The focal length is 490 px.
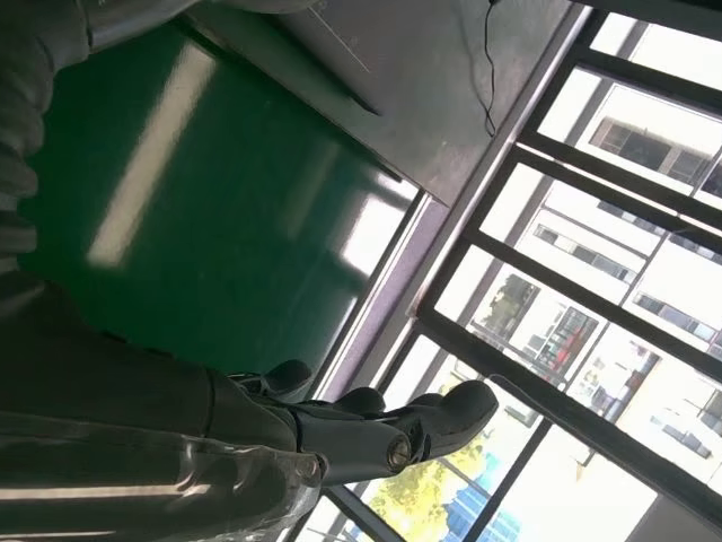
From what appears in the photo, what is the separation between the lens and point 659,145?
219.4 centimetres

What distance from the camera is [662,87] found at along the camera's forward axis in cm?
218.1

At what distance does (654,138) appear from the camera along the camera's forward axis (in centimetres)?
220.6

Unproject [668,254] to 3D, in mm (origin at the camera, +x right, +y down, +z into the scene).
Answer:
(1356, -72, 2109)

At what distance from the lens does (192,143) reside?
0.389 metres

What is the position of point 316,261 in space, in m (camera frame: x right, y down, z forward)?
(-0.056, -0.012, 0.619)

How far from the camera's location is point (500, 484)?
2.193 m

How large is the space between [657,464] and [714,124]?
149.8 centimetres

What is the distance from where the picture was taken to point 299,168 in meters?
0.506

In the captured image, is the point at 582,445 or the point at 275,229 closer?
the point at 275,229

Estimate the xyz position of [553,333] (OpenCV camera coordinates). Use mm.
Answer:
(893, 290, 2231)

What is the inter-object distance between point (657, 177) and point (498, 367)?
3.693 ft

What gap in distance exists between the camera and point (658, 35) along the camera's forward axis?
2.249 meters

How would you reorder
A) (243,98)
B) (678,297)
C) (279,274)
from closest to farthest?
(243,98) → (279,274) → (678,297)

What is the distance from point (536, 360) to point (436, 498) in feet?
2.685

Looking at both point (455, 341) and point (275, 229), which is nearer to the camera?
point (275, 229)

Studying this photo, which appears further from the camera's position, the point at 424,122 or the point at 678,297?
the point at 678,297

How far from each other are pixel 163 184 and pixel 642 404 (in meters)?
2.252

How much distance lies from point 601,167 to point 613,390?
101.5 centimetres

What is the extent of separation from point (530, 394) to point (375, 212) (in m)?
1.821

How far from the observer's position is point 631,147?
2239 mm

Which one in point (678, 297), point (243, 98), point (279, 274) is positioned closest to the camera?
point (243, 98)

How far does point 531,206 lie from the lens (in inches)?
92.34
